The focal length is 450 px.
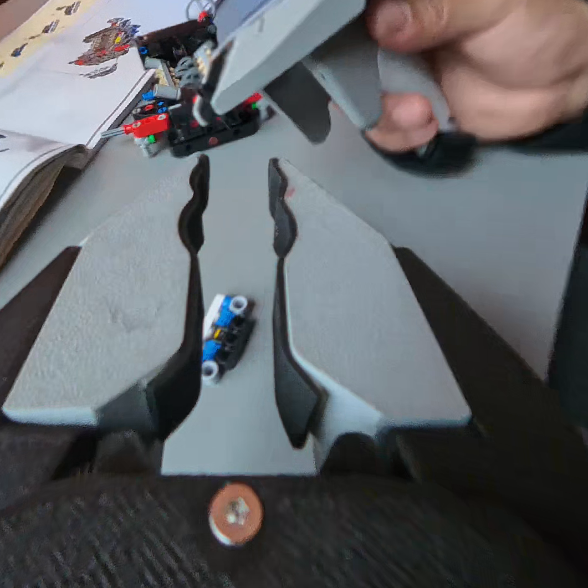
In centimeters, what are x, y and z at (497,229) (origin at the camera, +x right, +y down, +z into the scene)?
(9.8, -3.5, 23.0)

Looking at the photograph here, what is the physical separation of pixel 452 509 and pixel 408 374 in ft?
0.068

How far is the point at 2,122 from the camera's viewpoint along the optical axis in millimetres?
295

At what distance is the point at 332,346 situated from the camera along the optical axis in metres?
0.078

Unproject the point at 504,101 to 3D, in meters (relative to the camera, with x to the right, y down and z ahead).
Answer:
(0.097, -0.091, 0.205)

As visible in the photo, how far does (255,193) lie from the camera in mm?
252

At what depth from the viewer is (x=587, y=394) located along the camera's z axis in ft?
0.972

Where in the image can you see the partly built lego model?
(187, 90)

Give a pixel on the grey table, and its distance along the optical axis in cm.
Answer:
(429, 223), 23.5 cm

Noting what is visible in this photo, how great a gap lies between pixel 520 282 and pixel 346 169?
0.104 m

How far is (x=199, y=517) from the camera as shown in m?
0.055

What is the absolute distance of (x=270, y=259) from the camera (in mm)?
229

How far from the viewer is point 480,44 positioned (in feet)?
0.596

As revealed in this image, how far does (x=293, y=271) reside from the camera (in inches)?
3.54
